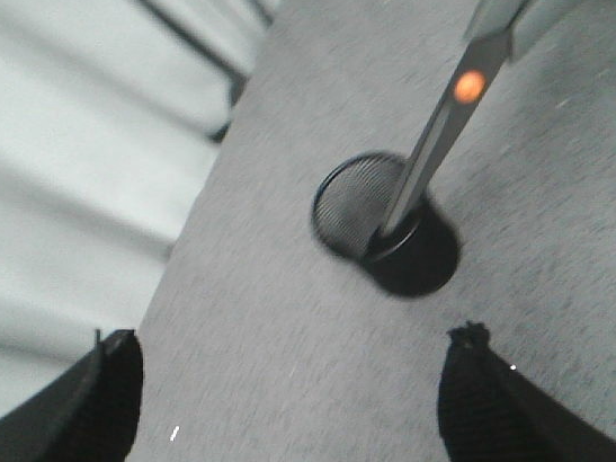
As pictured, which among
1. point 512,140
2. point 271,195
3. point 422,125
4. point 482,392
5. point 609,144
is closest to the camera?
point 482,392

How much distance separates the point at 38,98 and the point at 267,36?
0.329 m

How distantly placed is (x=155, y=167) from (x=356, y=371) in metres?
0.287

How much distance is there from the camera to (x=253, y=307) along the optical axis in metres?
0.526

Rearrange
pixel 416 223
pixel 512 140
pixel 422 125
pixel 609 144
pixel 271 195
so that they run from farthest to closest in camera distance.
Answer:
pixel 271 195
pixel 422 125
pixel 512 140
pixel 609 144
pixel 416 223

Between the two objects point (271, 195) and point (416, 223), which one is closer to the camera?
point (416, 223)

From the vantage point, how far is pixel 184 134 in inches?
23.78

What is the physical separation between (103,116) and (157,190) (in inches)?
3.97

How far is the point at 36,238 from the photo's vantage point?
18.84 inches

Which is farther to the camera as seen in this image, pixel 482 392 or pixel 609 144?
pixel 609 144

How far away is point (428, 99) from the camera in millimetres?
534

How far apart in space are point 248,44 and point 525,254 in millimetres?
434

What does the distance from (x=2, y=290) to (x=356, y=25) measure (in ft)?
1.470

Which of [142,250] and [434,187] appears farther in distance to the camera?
[142,250]

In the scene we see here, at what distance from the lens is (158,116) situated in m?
0.575

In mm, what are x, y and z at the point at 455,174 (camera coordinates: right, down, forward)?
(128, -49, 485)

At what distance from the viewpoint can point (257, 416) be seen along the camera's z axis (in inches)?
18.74

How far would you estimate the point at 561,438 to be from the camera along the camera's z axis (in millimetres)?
79

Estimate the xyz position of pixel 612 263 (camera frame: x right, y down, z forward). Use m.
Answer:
(0.212, 0.022, 0.397)

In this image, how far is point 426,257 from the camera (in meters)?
0.404

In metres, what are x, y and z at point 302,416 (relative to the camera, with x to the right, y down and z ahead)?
(-0.005, 0.150, 0.457)

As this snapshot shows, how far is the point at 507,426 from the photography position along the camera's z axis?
0.285 feet

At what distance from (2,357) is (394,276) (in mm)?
336
